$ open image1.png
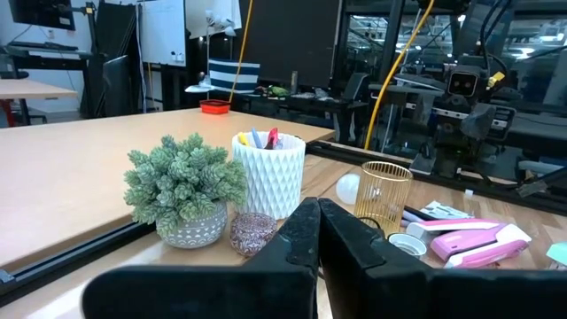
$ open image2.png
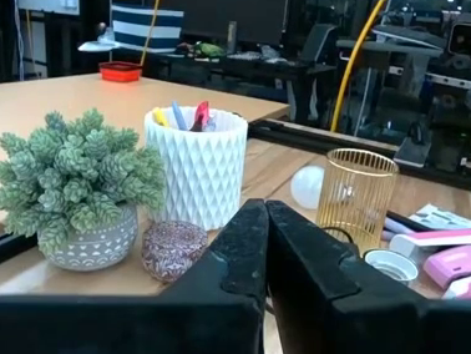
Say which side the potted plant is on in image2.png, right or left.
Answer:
left
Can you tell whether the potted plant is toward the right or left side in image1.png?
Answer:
left
